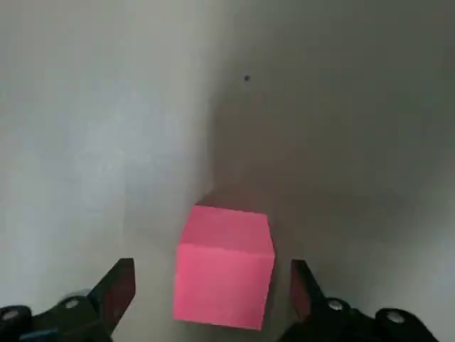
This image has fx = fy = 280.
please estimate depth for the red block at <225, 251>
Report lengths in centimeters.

Somewhere near 16.6 centimeters.

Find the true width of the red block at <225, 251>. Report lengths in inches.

Approximately 2.3 inches.

